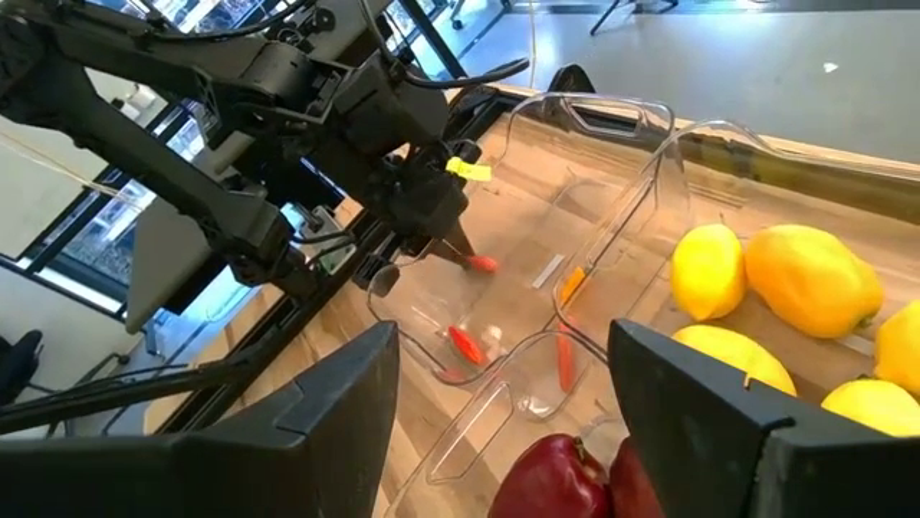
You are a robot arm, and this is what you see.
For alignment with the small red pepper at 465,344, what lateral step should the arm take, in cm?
left by 1.6 centimeters
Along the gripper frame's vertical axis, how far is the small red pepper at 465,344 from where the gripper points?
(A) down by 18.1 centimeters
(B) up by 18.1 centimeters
A
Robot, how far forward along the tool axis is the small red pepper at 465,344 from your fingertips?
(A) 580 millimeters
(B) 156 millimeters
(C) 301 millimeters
C
